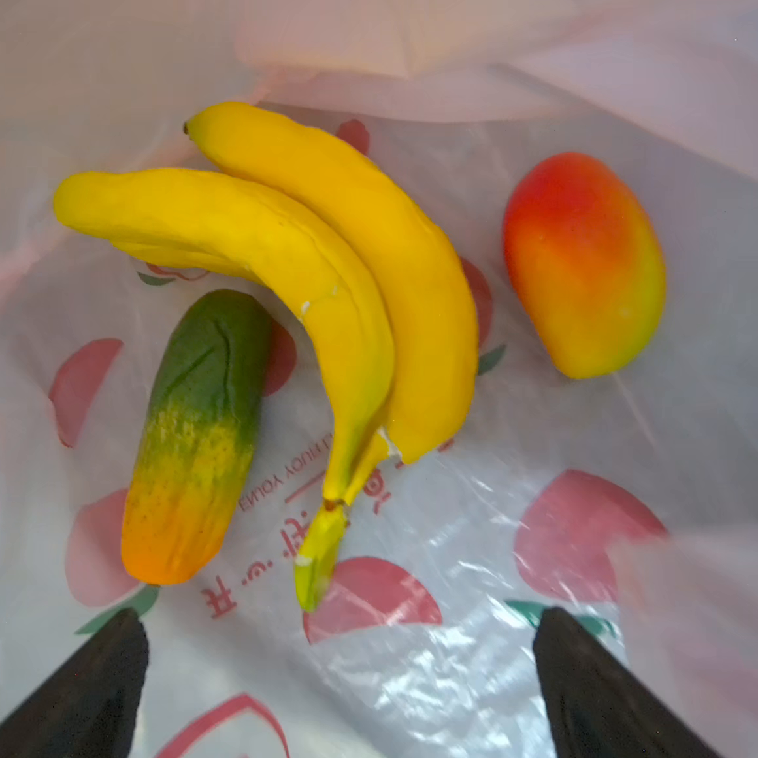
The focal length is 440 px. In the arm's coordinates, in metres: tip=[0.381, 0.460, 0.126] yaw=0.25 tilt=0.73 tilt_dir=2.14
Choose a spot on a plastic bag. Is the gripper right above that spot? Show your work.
Plastic bag: pixel (752, 407)
Spot straight below the gripper: (406, 555)
Offset right in the picture ≈ 0.138 m
Offset up in the picture ≈ 0.056 m
Picture right, in the arm's axes = (cos(yaw), sin(yaw)) = (cos(0.25), sin(0.25)) = (0.969, 0.247)
Picture up, in the arm's axes = (-sin(yaw), cos(yaw)) = (-0.247, 0.969)
Move = offset right × picture right + offset up × picture up = 0.138 × (0.969, 0.247) + 0.056 × (-0.247, 0.969) = (0.120, 0.088) m
Target = tip + move = (0.381, 0.460) + (0.120, 0.088) = (0.501, 0.548) m
Length of the move = √(0.120² + 0.088²) = 0.149 m
Lined up (within 0.02 m)? 0.149 ≥ 0.02, so no
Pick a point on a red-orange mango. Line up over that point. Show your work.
Red-orange mango: pixel (582, 265)
Spot straight below the gripper: (406, 555)
Offset right in the picture ≈ 0.073 m
Offset up in the picture ≈ 0.101 m
Picture right, in the arm's axes = (cos(yaw), sin(yaw)) = (cos(0.25), sin(0.25)) = (0.969, 0.247)
Picture up, in the arm's axes = (-sin(yaw), cos(yaw)) = (-0.247, 0.969)
Move = offset right × picture right + offset up × picture up = 0.073 × (0.969, 0.247) + 0.101 × (-0.247, 0.969) = (0.046, 0.116) m
Target = tip + move = (0.381, 0.460) + (0.046, 0.116) = (0.427, 0.576) m
Length of the move = √(0.046² + 0.116²) = 0.125 m
Lined up before the move (within 0.02 m)? 0.125 ≥ 0.02, so no
